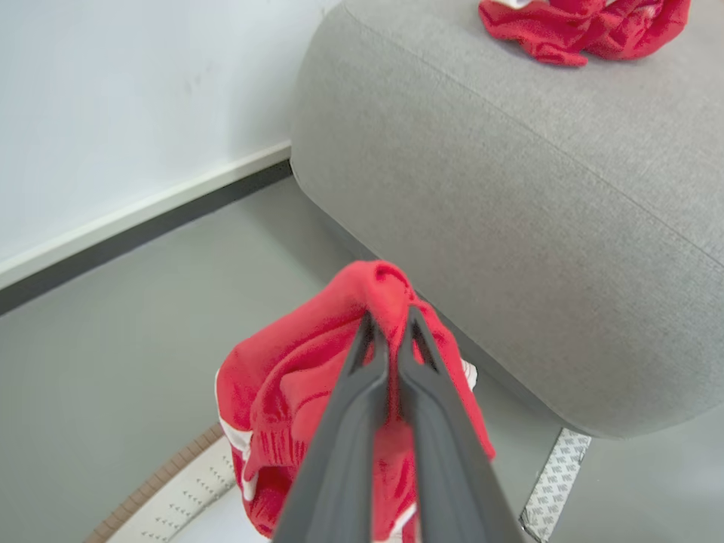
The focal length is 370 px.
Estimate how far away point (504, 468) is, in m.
0.462
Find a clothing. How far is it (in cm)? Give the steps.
Location: (619, 31)
Edges: (489, 33), (678, 33)
Size in the image = 678 - 489 = 189 px
Real size: about 16.6 cm
Depth = focal length * real size / size in the image = 370 * 16.6 / 189 = 32.5 cm
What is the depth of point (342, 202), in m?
0.451
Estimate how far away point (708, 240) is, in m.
0.272
